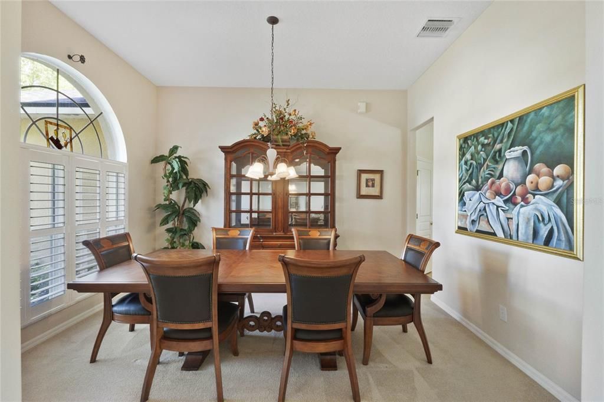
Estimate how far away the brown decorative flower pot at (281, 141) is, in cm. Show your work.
Opposite edges: (271, 142), (291, 142)
Physical size ≈ 25.7 cm
Apparent size = 291 - 271 = 20 px
Focal length ≈ 260 px
Depth = focal length * physical size / apparent size = 260 * 25.7 / 20 = 334.1 cm
